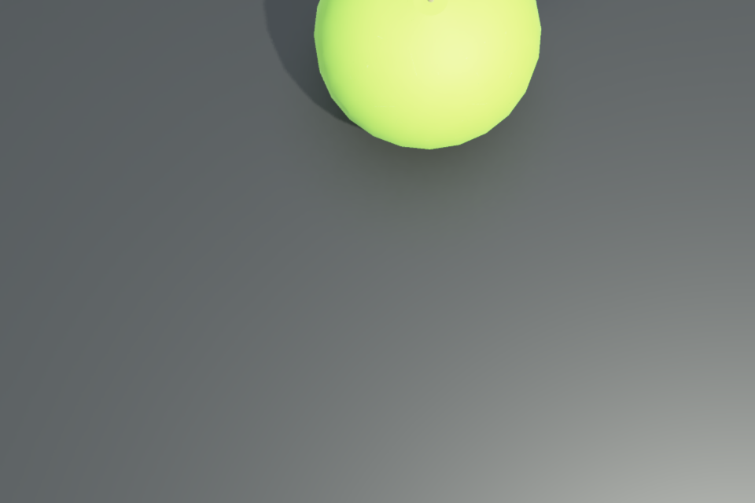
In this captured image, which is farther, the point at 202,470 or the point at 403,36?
the point at 202,470

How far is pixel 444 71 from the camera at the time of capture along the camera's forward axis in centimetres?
42.8

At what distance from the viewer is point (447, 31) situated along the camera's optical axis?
1.396 ft

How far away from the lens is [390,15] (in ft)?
1.401

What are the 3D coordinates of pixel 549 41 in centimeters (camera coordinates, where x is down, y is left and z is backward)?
(-8.3, -6.8, -50.2)

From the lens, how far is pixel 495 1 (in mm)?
431

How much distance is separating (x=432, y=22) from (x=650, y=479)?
188 mm

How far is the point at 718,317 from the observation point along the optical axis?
1.585ft

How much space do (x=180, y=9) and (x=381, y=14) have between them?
0.113 metres

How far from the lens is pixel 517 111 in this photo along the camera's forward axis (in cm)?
49.7

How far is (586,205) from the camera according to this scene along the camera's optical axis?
491mm

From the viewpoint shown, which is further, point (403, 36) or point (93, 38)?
point (93, 38)

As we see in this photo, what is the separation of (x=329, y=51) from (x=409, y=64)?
3.3cm

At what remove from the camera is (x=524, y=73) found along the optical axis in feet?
1.462

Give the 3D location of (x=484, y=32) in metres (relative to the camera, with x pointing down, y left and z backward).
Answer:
(-0.074, -0.036, -0.428)

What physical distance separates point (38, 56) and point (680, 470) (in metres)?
0.295

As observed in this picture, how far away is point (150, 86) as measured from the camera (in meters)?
0.500

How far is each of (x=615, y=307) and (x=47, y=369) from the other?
0.217 m

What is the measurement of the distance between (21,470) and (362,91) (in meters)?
0.191

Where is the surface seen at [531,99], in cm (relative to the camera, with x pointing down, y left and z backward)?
(-6.0, -6.0, -49.8)

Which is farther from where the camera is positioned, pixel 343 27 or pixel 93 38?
pixel 93 38
